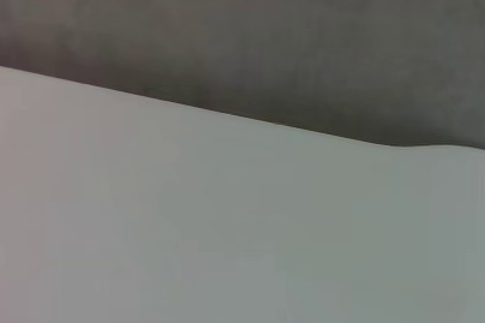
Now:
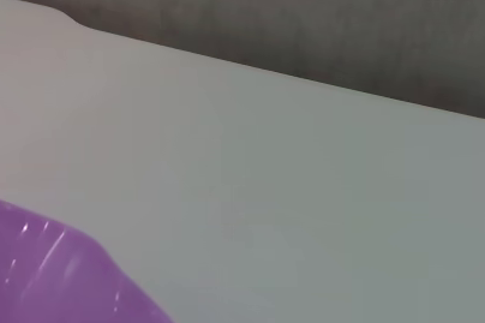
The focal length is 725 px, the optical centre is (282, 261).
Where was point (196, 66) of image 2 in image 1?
[93, 99]
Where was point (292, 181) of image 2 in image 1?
[183, 218]
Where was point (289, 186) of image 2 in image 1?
[180, 223]
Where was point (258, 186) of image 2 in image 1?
[148, 225]
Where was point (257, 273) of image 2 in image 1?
[139, 318]
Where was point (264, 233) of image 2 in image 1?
[150, 275]
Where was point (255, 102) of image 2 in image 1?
[151, 135]
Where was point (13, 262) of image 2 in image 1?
out of view
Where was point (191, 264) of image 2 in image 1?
[69, 313]
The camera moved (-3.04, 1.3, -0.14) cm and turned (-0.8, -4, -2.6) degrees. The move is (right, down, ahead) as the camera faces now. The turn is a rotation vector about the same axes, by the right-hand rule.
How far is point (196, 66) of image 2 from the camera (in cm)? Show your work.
Match in image 1: (93, 99)
Lens distortion: small
With the camera's turn undone = (93, 99) rotated by (0.8, 4, 2.6) degrees = (153, 84)
Shift in x = 153 - 196 = -43 px
Pixels from centre = 153 - 282 = -129 px
Depth = (focal length * move right - pixels from centre * move ahead) / shift = (725 * (-3.04) - (-129) * (-0.14)) / (-43) = (-2204 - 18.06) / (-43) = -2222.06 / (-43) = 51.7 cm
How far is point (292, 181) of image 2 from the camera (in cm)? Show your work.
Match in image 1: (183, 218)
Lens distortion: small
With the camera's turn undone = (183, 218) rotated by (0.8, 4, 2.6) degrees = (236, 205)
Shift in x = 236 - 292 = -56 px
Pixels from centre = 236 - 282 = -46 px
Depth = (focal length * move right - pixels from centre * move ahead) / shift = (725 * (-3.04) - (-46) * (-0.14)) / (-56) = (-2204 - 6.44) / (-56) = -2210.44 / (-56) = 39.5 cm
